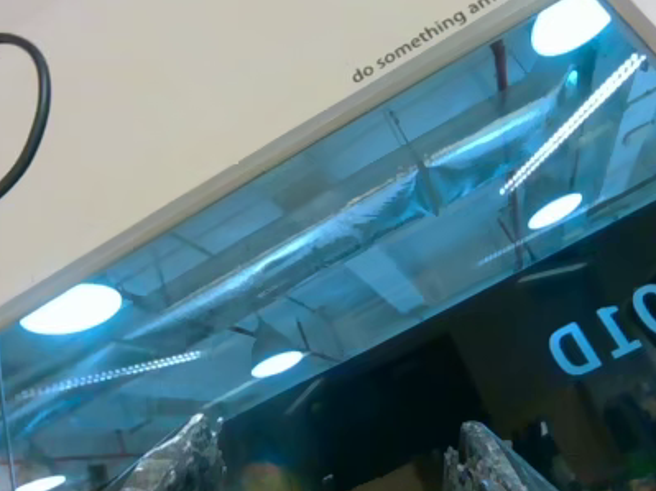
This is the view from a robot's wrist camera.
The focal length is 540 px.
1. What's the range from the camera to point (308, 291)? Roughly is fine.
about 1052 millimetres
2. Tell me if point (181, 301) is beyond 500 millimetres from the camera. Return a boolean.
true
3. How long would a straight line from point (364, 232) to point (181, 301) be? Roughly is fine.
about 405 millimetres
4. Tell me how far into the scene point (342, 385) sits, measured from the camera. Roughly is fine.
about 995 millimetres
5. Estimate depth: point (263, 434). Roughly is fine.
about 1016 millimetres
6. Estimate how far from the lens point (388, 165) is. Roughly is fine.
about 1009 millimetres
